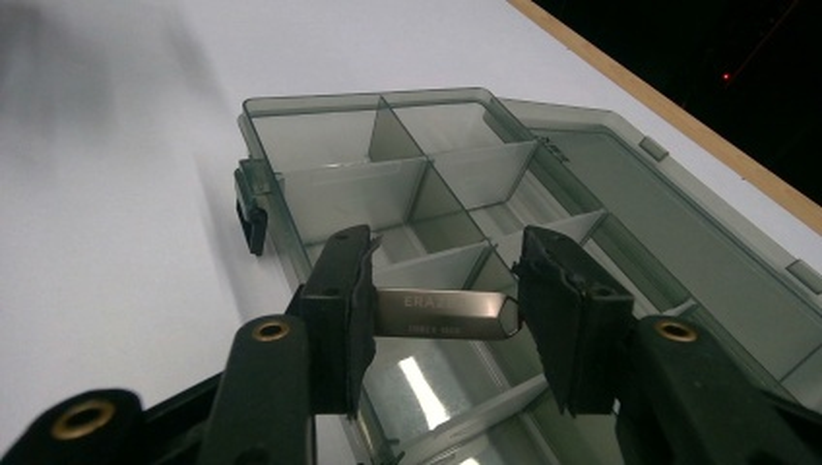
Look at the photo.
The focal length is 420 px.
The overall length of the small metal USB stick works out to 3.0 cm.
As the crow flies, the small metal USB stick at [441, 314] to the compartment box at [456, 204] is 8.1 cm.
